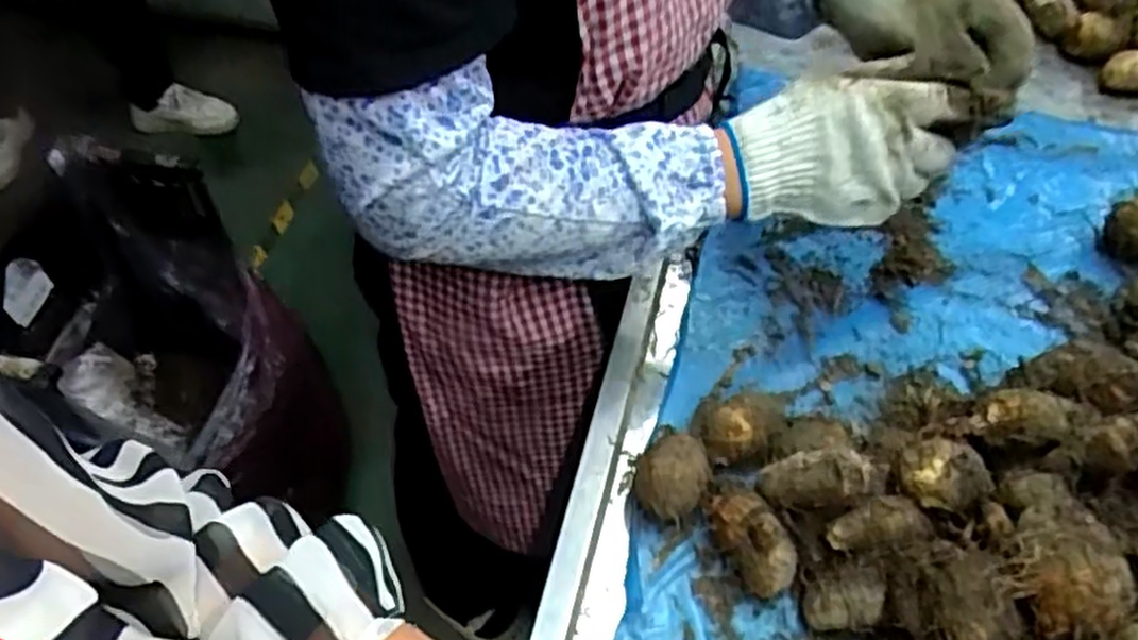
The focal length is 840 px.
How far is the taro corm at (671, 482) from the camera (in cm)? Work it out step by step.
Opposite edges: (673, 429), (673, 524)
Real size ≈ 6.0 cm
Apparent size = 524 - 429 = 95 px
Depth = focal length · real size / apparent size = 840 · 6.0 / 95 = 53.1 cm
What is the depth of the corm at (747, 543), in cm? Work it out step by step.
Opposite edges: (721, 492), (786, 593)
Real size ≈ 7.2 cm
Apparent size = √((786 - 721)² + (593 - 492)²) = 120 px
Depth = focal length · real size / apparent size = 840 · 7.2 / 120 = 50.4 cm
